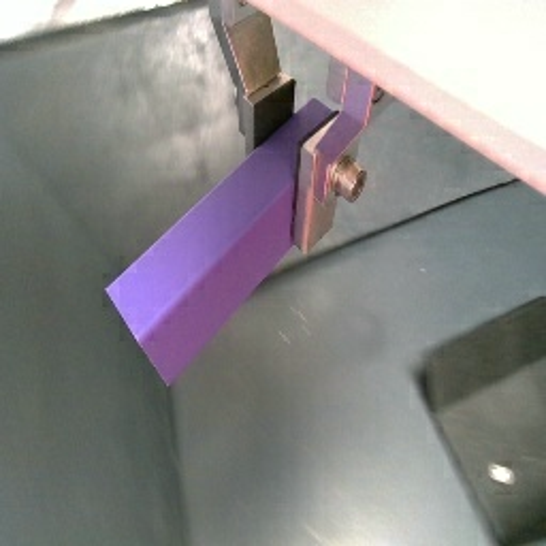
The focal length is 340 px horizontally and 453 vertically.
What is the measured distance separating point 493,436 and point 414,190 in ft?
0.65

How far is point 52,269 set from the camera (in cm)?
25.2

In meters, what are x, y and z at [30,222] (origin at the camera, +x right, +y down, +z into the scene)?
(-0.183, -0.031, 0.256)

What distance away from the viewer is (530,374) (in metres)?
0.28

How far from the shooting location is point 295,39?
32.6cm

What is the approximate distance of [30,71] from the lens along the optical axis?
0.28 m

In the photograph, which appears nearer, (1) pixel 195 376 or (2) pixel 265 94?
(2) pixel 265 94

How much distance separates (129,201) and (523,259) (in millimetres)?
399

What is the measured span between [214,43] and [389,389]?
28.3 centimetres

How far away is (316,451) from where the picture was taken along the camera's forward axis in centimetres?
26.4

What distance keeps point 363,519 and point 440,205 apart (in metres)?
0.27

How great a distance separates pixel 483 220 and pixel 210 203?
1.176 ft

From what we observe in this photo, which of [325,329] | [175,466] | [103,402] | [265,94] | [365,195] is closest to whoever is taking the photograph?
[265,94]

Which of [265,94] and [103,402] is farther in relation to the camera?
[103,402]

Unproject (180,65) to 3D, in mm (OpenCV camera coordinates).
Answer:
(-79, -145, 305)

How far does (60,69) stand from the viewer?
0.937ft

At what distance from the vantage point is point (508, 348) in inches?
10.86

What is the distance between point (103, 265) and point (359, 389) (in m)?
0.24

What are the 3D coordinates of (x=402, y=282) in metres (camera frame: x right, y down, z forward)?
(0.137, 0.006, 0.337)

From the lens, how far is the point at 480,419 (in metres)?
0.26

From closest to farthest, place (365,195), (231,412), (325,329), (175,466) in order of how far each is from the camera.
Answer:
(175,466)
(231,412)
(325,329)
(365,195)

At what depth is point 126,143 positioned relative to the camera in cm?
30.1

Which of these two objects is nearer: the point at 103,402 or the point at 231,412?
the point at 103,402
